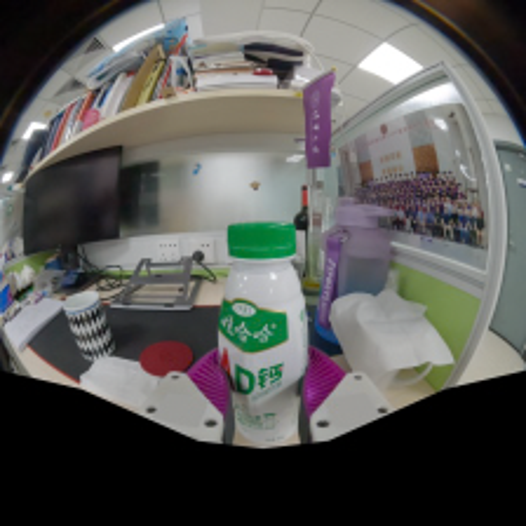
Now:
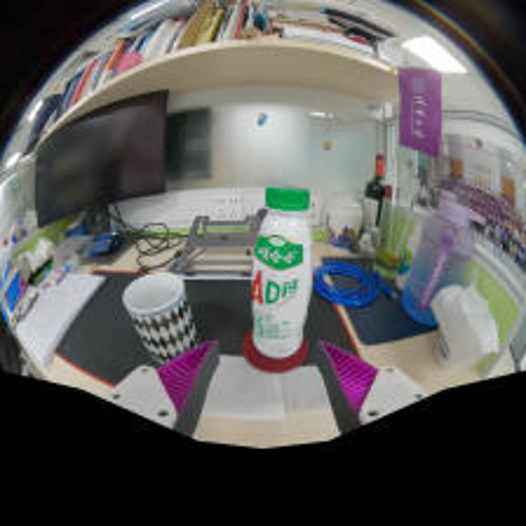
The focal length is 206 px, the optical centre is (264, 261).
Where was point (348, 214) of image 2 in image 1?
hidden
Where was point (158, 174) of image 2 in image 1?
[113, 221]
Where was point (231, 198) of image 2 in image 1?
[170, 242]
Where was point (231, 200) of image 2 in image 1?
[170, 245]
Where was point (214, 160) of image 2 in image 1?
[158, 209]
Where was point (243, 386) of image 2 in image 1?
[130, 380]
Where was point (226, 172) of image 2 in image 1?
[168, 219]
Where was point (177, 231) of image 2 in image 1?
[129, 273]
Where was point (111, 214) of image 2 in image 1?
[79, 255]
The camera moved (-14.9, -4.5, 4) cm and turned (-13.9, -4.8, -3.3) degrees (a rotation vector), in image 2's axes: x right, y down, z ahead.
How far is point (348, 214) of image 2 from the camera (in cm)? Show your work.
In image 1: hidden, so can't triangulate
Depth by eye: about 51.0 cm
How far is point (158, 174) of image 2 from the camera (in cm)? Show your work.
In image 1: (113, 221)
Lens distortion: too large to triangulate
Depth by eye: about 48.8 cm
